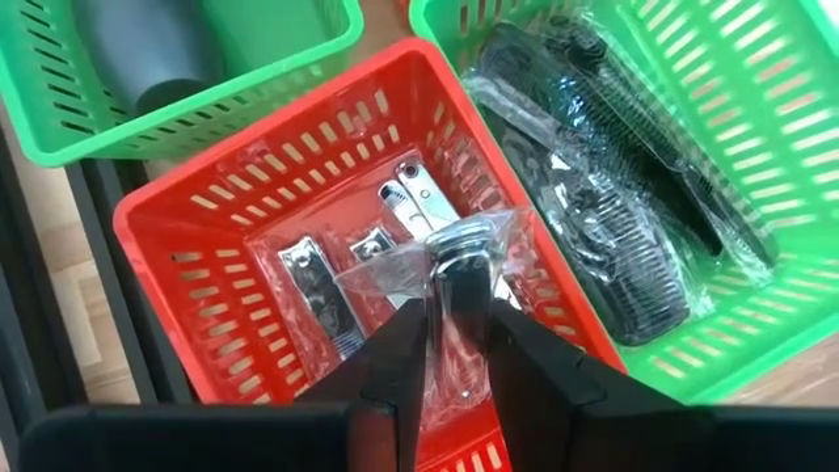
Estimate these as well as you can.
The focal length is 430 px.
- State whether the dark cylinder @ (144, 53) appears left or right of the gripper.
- Left
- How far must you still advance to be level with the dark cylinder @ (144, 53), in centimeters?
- Roughly 6.4cm
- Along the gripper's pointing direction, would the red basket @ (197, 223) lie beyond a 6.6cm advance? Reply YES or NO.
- NO
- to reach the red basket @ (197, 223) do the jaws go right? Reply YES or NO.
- NO
